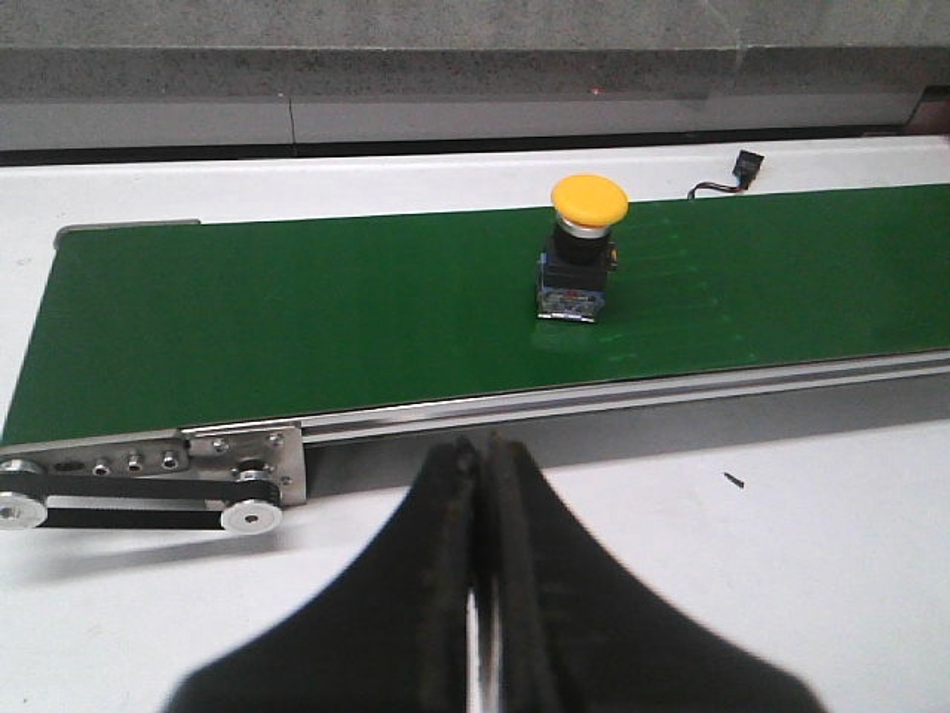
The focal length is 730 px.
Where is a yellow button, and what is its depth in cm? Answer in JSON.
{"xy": [588, 199], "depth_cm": 35.7}
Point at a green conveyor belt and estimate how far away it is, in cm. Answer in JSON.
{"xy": [172, 326], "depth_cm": 37.4}
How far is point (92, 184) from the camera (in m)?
0.557
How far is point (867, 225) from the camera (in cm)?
48.3
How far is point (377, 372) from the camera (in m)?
0.364
